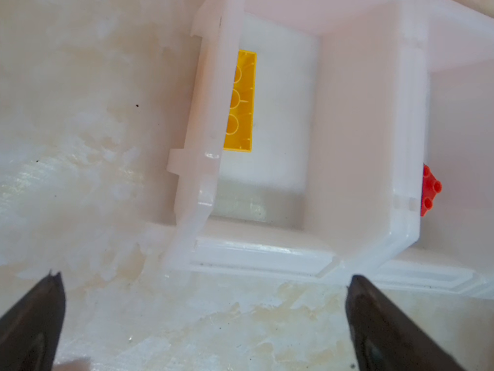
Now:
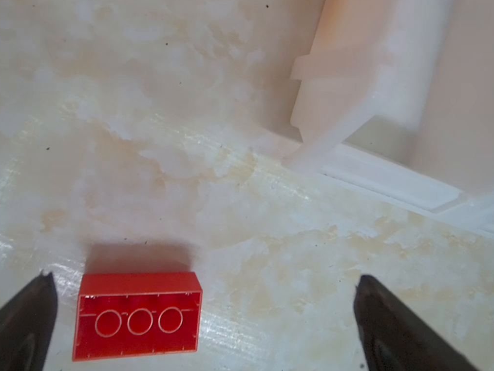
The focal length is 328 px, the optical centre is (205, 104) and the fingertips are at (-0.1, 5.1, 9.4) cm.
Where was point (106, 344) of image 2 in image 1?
out of view
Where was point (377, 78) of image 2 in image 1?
[200, 186]
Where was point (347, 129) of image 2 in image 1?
[196, 229]
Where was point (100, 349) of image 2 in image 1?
out of view
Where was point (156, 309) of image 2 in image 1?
out of view
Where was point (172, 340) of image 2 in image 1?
out of view
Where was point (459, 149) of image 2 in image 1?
[333, 210]
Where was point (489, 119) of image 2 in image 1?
[350, 180]
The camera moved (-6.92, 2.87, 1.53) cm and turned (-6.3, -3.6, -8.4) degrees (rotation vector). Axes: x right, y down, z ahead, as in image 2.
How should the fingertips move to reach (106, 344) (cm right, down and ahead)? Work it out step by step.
Match in image 1: out of view, so can't triangulate
Estimated depth ≈ 16.9 cm
Right of the camera ≈ -5.1 cm
Down from the camera ≈ 11.6 cm
From the fingertips = (right, down, depth) − fingertips = (-5.1, 11.6, 16.9) − (-0.1, 5.1, 9.4) = (-5.0, 6.5, 7.5) cm
Between the fingers? no
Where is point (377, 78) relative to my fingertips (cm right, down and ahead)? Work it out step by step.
Match in image 1: (200, 186)
Lens distortion: small
Without the rotation = (200, 186) rotated by (6.3, 3.6, 8.4) degrees = (211, 149)
Shift in x = 211 − 377 = -166 px
Pixels from centre = 211 − 205 = 6 px
Depth = (focal length × move right − pixels from centre × move ahead) ÷ shift = (328 × (-6.92) − 6 × 1.53) ÷ (-166) = (-2269.76 − 9.18) ÷ (-166) = -2278.94 ÷ (-166) = 13.7 cm
Right of the camera = (x − centre x) × depth ÷ focal length = (377 − 205) × 13.7 ÷ 328 = 7.2 cm
Down from the camera = (y − centre y) × depth ÷ focal length = (78 − 104) × 13.7 ÷ 328 = -1.1 cm
From the fingertips = (right, down, depth) − fingertips = (7.2, -1.1, 13.7) − (-0.1, 5.1, 9.4) = (7.3, -6.2, 4.3) cm
Between the fingers? no
